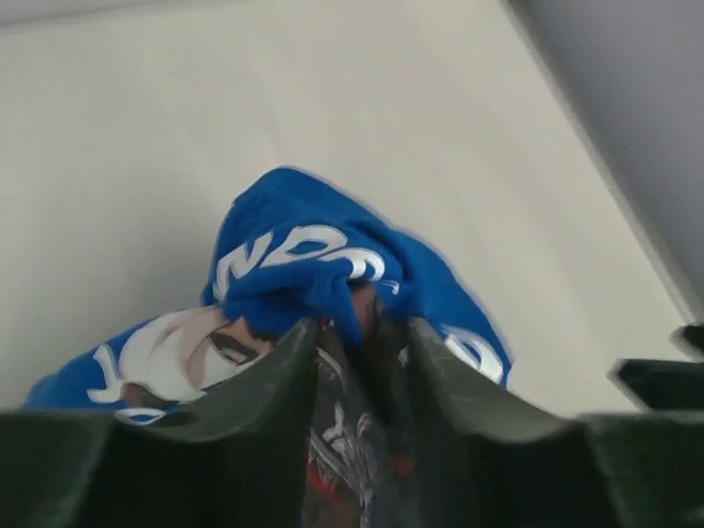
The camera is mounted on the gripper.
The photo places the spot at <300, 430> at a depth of 4.7 inches.
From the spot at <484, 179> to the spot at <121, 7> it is 17.3 inches.
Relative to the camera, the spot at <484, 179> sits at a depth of 22.6 inches.
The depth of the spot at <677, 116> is 22.3 inches.
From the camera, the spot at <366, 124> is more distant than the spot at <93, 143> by 3.4 inches.
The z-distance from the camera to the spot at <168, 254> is 17.9 inches.
